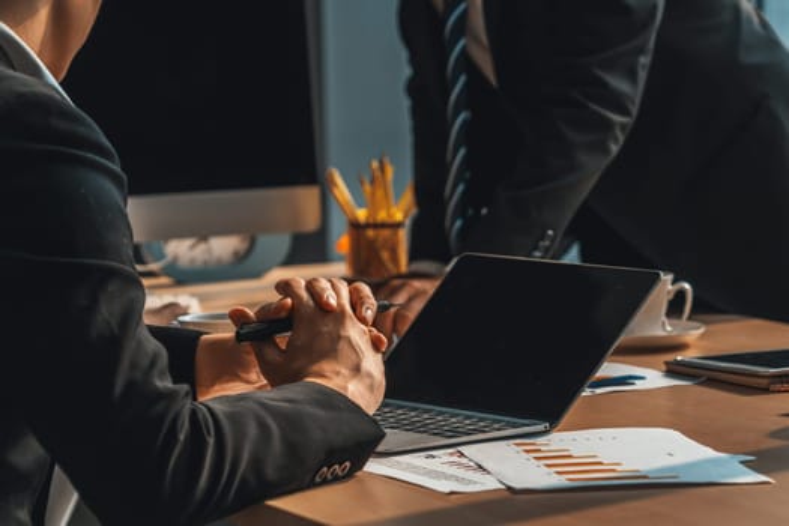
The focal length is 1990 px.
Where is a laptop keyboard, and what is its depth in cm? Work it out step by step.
Location: (438, 421)
Opposite edges: (373, 415), (520, 426)
Size in the image = √((520 − 373)² + (426 − 415)²) = 147 px
Physical size ≈ 13.4 cm
Distance from the camera = focal length × physical size ÷ size in the image = 1990 × 13.4 ÷ 147 = 181.4 cm
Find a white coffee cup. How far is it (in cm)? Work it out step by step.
Location: (660, 307)
Opposite edges: (634, 335), (686, 281)
Size in the image = √((686 − 634)² + (335 − 281)²) = 75 px
Physical size ≈ 8.2 cm
Distance from the camera = focal length × physical size ÷ size in the image = 1990 × 8.2 ÷ 75 = 217.6 cm
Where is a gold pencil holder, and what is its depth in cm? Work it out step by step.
Location: (376, 250)
Opposite edges: (346, 257), (406, 242)
Size in the image = √((406 − 346)² + (257 − 242)²) = 62 px
Physical size ≈ 8.8 cm
Distance from the camera = focal length × physical size ÷ size in the image = 1990 × 8.8 ÷ 62 = 282.5 cm
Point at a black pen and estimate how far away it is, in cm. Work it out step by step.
Location: (284, 325)
Opposite edges: (236, 335), (400, 304)
Size in the image = √((400 − 236)² + (335 − 304)²) = 167 px
Physical size ≈ 14.8 cm
Distance from the camera = focal length × physical size ÷ size in the image = 1990 × 14.8 ÷ 167 = 176.4 cm
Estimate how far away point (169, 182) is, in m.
2.737
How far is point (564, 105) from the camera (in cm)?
265.1
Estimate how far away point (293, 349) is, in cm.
176.6
